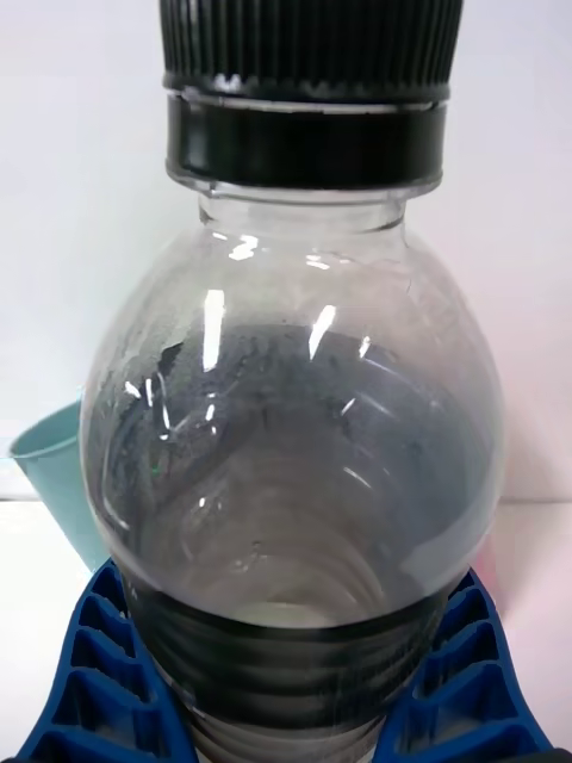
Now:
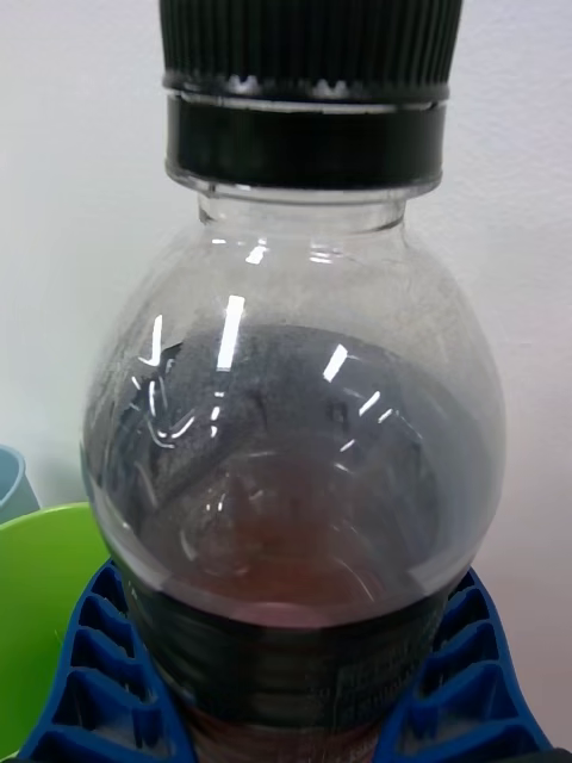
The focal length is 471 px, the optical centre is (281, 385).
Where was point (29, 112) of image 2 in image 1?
[130, 163]
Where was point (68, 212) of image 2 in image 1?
[155, 214]
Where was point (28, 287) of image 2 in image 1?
[133, 267]
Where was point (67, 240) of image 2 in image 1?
[155, 231]
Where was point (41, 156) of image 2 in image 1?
[137, 185]
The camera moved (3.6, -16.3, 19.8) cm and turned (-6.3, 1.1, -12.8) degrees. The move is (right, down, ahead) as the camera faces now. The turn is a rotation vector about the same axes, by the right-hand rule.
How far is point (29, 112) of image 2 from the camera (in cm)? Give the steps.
In image 1: (130, 163)
Lens distortion: small
Corrected for the turn = (130, 163) rotated by (6.3, -1.1, 12.8) degrees = (173, 63)
Disparity in x = 173 - 29 = 144 px
Pixels from centre = 173 - 281 = -108 px
Depth = (focal length × move right - pixels from centre × move ahead) / disparity = (471 × 3.6 - (-108) × 19.8) / 144 = (1695.6 - (-2138.4)) / 144 = 3834 / 144 = 26.6 cm
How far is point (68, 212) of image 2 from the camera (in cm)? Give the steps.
In image 1: (155, 214)
Lens distortion: small
Corrected for the turn = (155, 214) rotated by (6.3, -1.1, 12.8) degrees = (188, 125)
Disparity in x = 188 - 68 = 120 px
Pixels from centre = 188 - 281 = -93 px
Depth = (focal length × move right - pixels from centre × move ahead) / disparity = (471 × 3.6 - (-93) × 19.8) / 120 = (1695.6 - (-1841.4)) / 120 = 3537 / 120 = 29.5 cm
